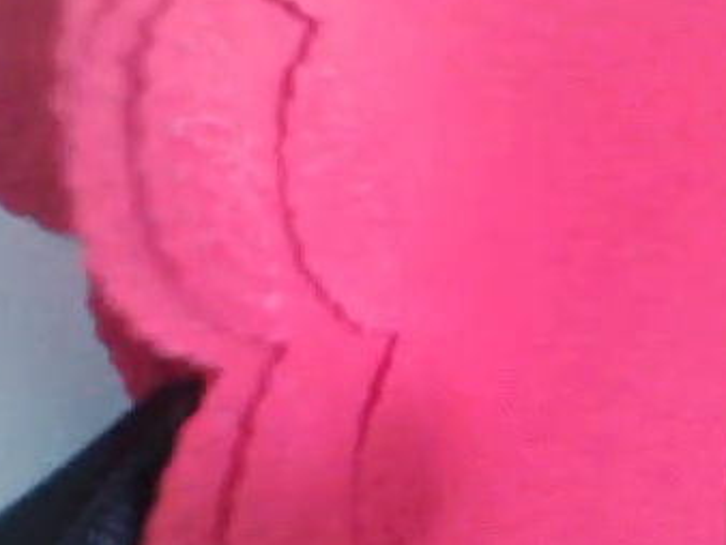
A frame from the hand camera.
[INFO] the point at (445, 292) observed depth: 0.132m
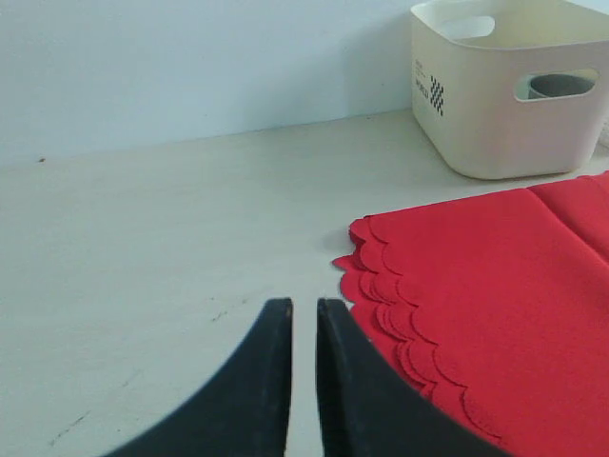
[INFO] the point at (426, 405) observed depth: 0.073m
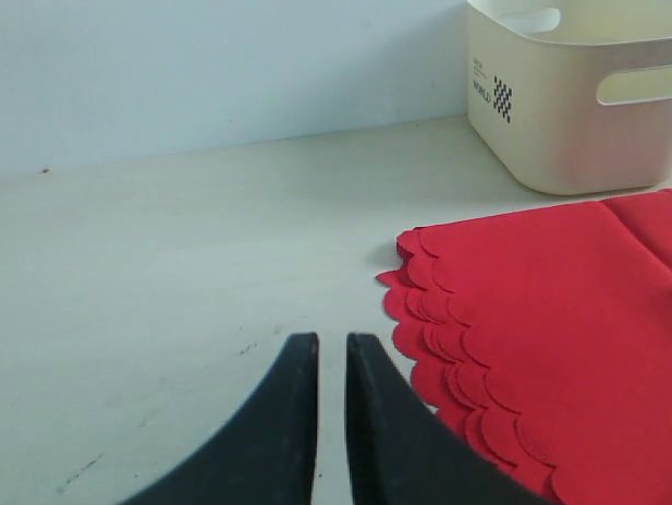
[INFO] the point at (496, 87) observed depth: 0.566m
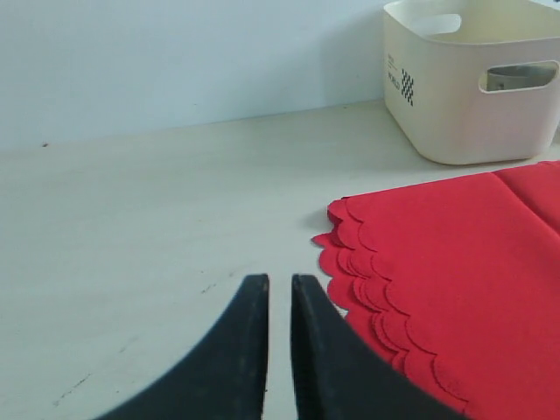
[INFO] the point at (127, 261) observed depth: 0.422m
